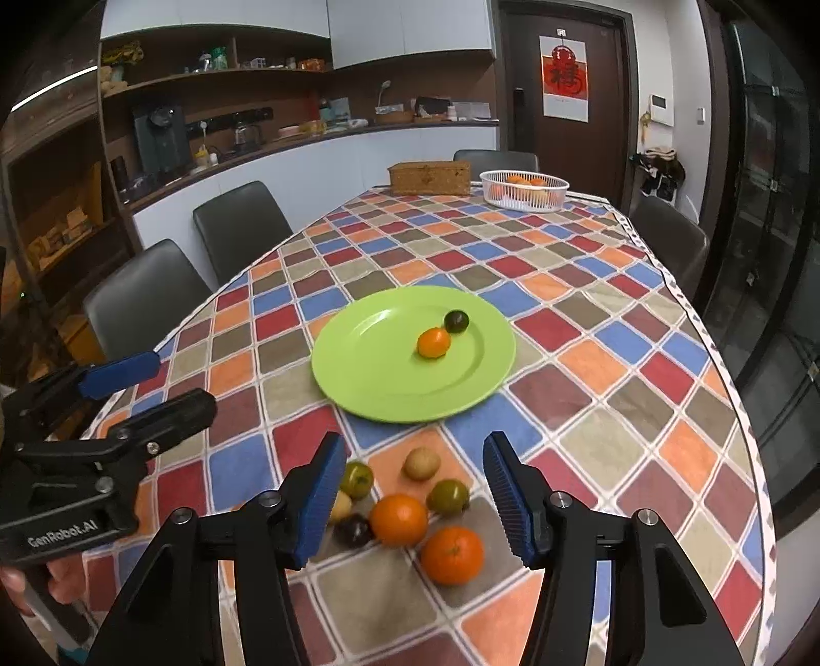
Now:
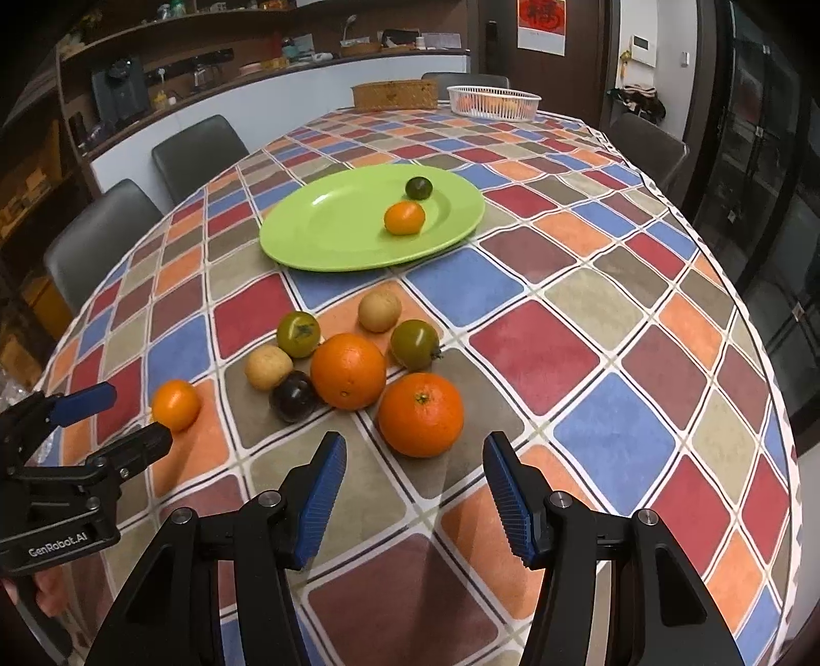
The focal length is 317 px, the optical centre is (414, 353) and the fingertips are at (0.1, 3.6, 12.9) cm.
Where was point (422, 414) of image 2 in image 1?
[454, 560]
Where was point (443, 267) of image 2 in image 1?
[475, 414]
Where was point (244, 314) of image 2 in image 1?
[302, 443]
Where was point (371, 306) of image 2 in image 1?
[416, 463]
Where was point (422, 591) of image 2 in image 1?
out of view
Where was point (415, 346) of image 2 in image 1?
[451, 501]
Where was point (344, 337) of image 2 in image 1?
[397, 498]
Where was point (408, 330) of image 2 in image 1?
[446, 488]
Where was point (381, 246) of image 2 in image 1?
[422, 390]
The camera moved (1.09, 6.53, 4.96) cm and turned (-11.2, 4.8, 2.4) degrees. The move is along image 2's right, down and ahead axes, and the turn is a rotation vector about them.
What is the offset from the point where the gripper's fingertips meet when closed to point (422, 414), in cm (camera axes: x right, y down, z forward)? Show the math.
In image 1: (454, 560)
Lens distortion: too large to triangulate
Depth ≈ 13.5 cm
Right of the camera = (x − centre x) × depth / focal length = (422 − 414) × 13.5 / 317 = 0.3 cm
Down from the camera = (y − centre y) × depth / focal length = (414 − 353) × 13.5 / 317 = 2.6 cm
Offset = (right, down, depth) − fingertips = (0.3, 2.6, 13.5) − (0.1, 3.6, 12.9) = (0.2, -1.0, 0.6) cm
Between the fingers? maybe
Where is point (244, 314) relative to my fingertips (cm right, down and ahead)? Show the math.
In image 1: (302, 443)
Lens distortion: too large to triangulate
Depth ≈ 22.3 cm
Right of the camera ≈ -13.4 cm
Down from the camera ≈ -3.0 cm
Offset = (right, down, depth) − fingertips = (-13.4, -3.0, 22.3) − (0.1, 3.6, 12.9) = (-13.5, -6.6, 9.4) cm
Between the fingers? no
